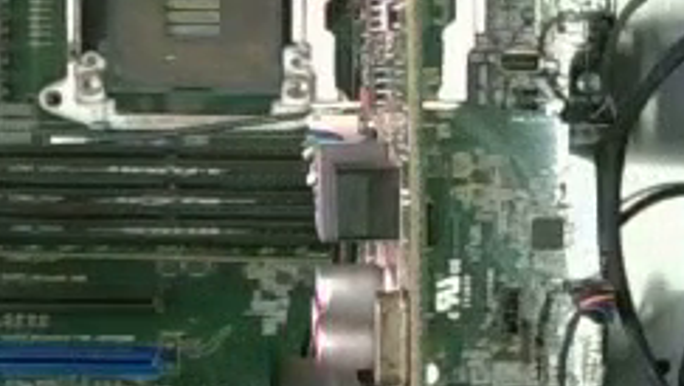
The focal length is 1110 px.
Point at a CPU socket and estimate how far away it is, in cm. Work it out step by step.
Location: (190, 7)
Edges: (66, 15), (322, 15)
Size in the image = 322 − 66 = 256 px
Physical size ≈ 8.5 cm
Depth = focal length × physical size ÷ size in the image = 1110 × 8.5 ÷ 256 = 36.9 cm
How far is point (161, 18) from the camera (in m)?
0.37
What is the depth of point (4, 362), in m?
0.37
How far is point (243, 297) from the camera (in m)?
0.38
